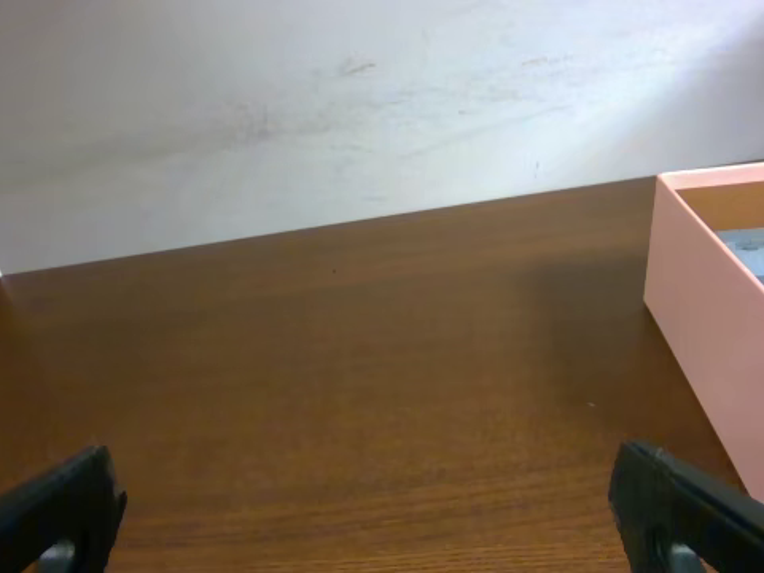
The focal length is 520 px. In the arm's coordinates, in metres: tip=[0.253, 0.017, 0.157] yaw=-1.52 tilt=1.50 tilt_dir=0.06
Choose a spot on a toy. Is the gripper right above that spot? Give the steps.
Toy: pixel (763, 247)
Where the gripper would land: below the image
Offset right in the image ≈ 0.217 m
Offset up in the image ≈ 0.205 m
Image right, in the arm's axes = (cos(yaw), sin(yaw)) = (cos(-1.52), sin(-1.52)) = (0.051, -0.999)
Image up, in the arm's axes = (-sin(yaw), cos(yaw)) = (0.999, 0.051)
Move = offset right × image right + offset up × image up = 0.217 × (0.051, -0.999) + 0.205 × (0.999, 0.051) = (0.216, -0.206) m
Target = tip + move = (0.253, 0.017) + (0.216, -0.206) = (0.469, -0.189) m
Length of the move = √(0.216² + (-0.206)²) = 0.298 m
Lined up (within 0.02 m)? 0.298 ≥ 0.02, so no
